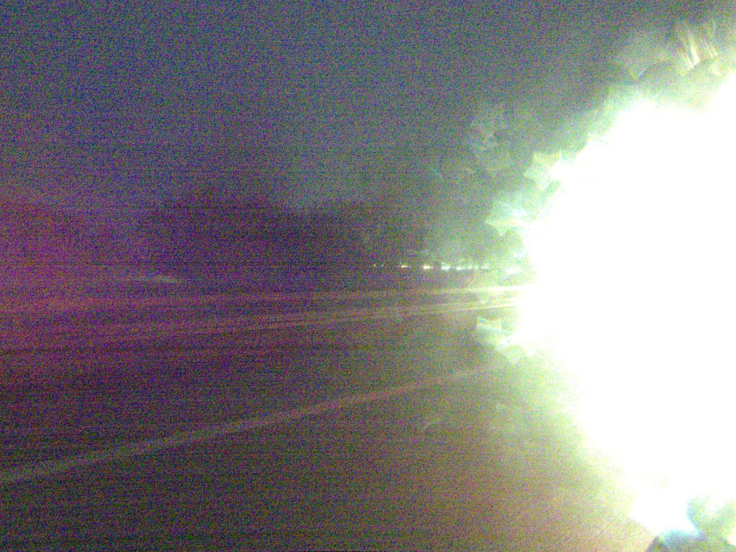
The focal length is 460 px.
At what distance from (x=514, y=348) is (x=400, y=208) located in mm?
12736

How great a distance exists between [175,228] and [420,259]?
11.1 m

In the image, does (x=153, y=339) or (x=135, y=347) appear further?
(x=153, y=339)

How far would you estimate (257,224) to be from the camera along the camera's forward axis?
13.8 m

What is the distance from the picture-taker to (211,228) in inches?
536

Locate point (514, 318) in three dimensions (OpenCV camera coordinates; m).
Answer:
(5.04, 1.40, 16.24)

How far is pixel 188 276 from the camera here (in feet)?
40.1

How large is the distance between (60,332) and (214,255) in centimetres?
687

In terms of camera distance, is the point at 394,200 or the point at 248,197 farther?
the point at 394,200

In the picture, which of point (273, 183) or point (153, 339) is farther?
point (273, 183)

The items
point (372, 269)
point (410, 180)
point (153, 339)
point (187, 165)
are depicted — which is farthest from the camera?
point (372, 269)

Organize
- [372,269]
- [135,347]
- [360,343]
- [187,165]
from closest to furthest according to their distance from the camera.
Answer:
1. [135,347]
2. [360,343]
3. [187,165]
4. [372,269]

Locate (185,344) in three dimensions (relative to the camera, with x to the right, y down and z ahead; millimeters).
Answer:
(-3454, 1247, 8430)

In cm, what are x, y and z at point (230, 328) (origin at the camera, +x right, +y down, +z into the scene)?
(-270, 98, 881)

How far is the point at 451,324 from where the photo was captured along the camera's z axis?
13.5 meters

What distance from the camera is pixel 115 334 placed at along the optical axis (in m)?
7.34

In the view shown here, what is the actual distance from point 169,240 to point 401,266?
10872 millimetres

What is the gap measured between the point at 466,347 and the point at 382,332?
2271 millimetres

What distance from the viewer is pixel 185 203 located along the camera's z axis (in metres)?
12.4

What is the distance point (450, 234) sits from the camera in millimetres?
21684

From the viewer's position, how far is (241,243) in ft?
41.3

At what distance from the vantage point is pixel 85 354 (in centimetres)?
724

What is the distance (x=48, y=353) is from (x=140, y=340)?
140 centimetres
